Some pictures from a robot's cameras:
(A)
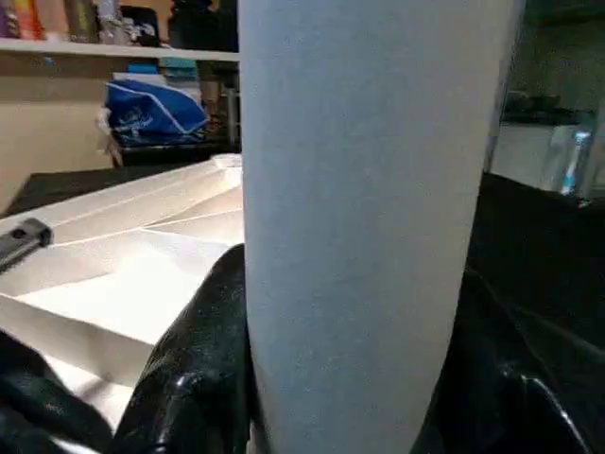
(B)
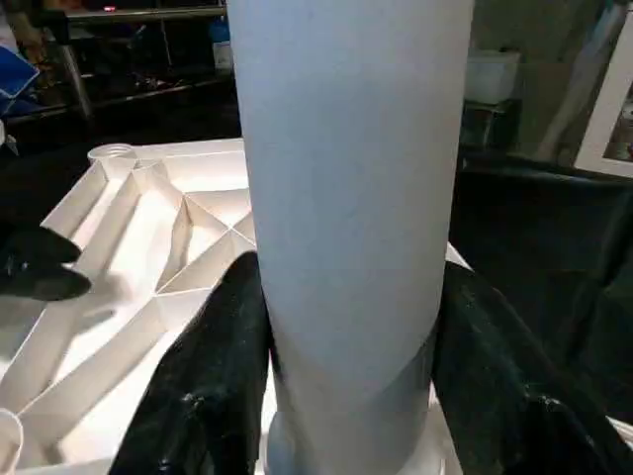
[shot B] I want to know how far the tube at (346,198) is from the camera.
0.054 m
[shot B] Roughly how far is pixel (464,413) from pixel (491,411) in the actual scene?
0.010 m
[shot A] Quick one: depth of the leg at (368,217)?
0.055 m
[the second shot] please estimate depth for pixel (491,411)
0.057 m
